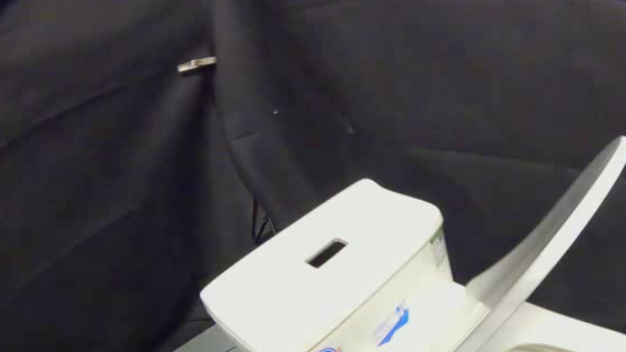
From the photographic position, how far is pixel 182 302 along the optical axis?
1.225 metres

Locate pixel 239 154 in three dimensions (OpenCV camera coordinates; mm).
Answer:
(-243, -83, 1168)

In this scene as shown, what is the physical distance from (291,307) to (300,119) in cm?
75.0

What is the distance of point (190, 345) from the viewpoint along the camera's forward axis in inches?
46.13

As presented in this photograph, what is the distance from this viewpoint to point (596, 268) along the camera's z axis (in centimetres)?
58.1

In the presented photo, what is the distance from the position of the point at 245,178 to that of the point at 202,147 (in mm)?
194

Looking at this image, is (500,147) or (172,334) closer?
(500,147)

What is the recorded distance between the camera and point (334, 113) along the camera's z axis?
3.180 feet

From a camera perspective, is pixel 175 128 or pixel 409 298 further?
pixel 175 128

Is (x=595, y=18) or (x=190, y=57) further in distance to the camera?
(x=190, y=57)

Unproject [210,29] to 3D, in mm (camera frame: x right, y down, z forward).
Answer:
(-376, -533, 1051)

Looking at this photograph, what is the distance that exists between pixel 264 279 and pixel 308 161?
69.2 centimetres

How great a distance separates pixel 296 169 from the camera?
3.872 ft

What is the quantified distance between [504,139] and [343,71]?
1.455ft

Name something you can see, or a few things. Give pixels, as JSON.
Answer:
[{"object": "toilet lid", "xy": [554, 233]}]

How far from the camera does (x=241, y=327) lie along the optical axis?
409 millimetres

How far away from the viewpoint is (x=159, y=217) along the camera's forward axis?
112.4 centimetres

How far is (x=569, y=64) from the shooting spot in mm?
497
